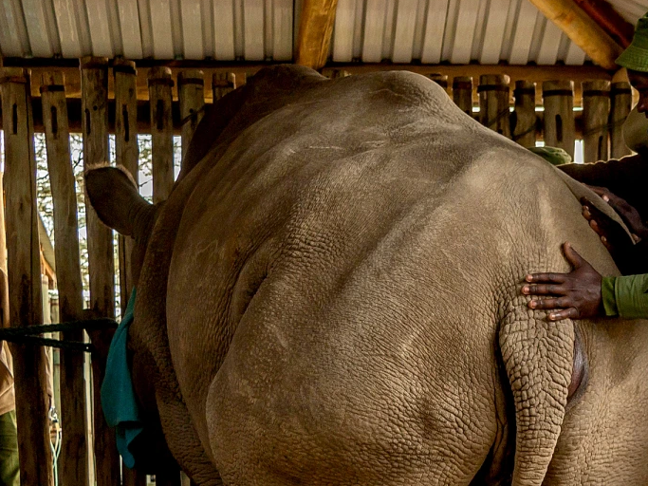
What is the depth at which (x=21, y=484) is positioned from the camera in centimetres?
638

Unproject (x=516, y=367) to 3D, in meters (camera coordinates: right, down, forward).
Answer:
(0.54, 0.35, 3.46)

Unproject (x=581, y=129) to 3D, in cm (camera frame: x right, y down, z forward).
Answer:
(138, -61, 663)

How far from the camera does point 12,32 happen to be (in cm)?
1097

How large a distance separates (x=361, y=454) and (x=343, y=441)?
2.5 inches

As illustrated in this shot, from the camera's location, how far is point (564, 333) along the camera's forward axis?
3.51m

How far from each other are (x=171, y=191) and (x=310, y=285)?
2033 millimetres

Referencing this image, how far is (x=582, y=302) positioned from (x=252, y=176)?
140cm

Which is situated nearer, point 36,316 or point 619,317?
point 619,317

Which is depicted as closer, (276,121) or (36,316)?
(276,121)

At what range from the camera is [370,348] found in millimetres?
3493

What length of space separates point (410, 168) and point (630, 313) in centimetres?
83

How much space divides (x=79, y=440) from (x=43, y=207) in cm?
1521

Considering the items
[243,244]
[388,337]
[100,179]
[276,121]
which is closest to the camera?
[388,337]

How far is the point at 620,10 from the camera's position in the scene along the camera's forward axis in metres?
10.3

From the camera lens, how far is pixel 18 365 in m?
6.43

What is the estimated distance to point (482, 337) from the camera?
11.5 ft

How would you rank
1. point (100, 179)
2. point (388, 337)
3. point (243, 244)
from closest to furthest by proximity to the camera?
point (388, 337), point (243, 244), point (100, 179)

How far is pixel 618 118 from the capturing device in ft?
21.6

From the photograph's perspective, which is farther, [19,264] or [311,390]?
[19,264]

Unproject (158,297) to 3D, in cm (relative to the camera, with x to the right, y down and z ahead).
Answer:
(-66, 22, 515)

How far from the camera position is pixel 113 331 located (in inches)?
259

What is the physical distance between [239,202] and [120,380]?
4.74ft
